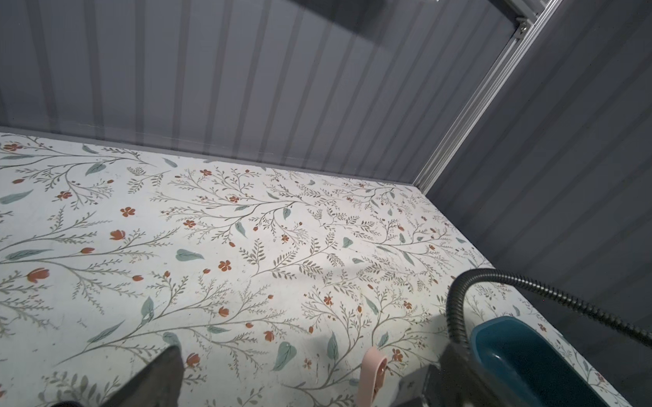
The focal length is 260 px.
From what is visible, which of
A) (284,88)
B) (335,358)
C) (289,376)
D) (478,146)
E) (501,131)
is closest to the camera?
(289,376)

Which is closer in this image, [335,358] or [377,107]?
[335,358]

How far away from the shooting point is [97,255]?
26.6cm

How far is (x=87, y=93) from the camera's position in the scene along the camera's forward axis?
387mm

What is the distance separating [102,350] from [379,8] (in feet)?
2.006

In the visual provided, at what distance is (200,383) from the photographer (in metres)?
0.222

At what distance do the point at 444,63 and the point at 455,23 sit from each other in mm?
74

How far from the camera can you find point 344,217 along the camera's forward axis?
1.709 feet

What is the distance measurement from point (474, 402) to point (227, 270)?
0.296m

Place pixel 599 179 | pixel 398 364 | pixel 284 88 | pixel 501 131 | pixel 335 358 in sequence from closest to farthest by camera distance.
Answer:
pixel 335 358 < pixel 398 364 < pixel 284 88 < pixel 599 179 < pixel 501 131

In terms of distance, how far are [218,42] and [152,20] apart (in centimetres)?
9.3

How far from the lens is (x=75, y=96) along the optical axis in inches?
15.07

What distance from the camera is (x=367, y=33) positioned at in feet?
1.689

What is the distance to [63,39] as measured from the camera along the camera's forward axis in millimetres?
343

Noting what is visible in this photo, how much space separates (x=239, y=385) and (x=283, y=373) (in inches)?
1.73

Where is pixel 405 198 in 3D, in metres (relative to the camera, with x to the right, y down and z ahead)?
(0.209, -0.011, 0.711)

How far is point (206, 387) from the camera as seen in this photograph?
0.222 metres

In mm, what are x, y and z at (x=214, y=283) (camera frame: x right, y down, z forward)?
(-133, 89, 300)

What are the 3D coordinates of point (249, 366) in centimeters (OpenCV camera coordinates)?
(-7.6, 15.1, 25.0)

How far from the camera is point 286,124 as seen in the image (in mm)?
561

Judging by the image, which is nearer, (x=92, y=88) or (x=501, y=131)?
(x=92, y=88)

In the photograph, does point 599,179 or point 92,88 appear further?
point 599,179

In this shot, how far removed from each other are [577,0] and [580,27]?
2.30 inches
